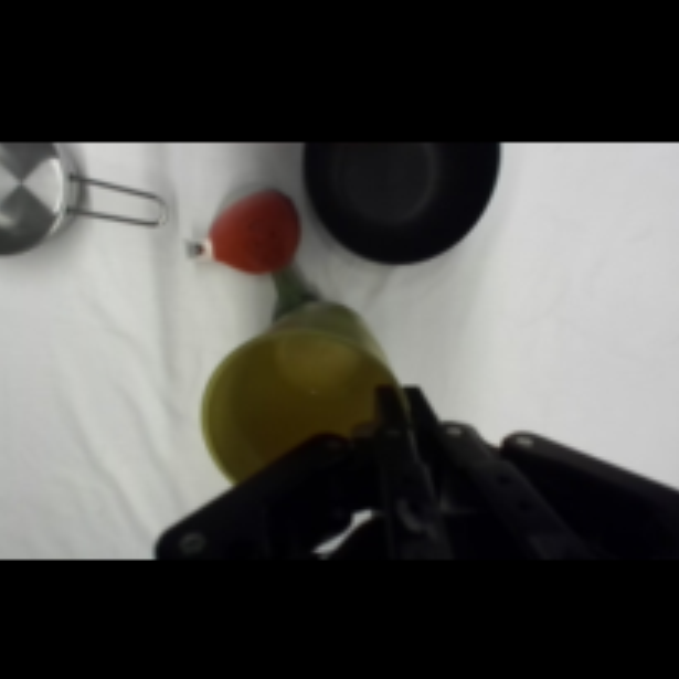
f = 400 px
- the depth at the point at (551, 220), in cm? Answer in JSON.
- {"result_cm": 45}
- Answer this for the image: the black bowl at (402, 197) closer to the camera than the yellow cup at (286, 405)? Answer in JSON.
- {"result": false}
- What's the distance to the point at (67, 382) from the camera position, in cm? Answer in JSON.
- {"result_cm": 42}
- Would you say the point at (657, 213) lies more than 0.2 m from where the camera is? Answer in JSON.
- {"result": true}
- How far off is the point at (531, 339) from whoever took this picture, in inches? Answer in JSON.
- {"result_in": 19}
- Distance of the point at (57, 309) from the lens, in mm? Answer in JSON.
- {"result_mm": 408}
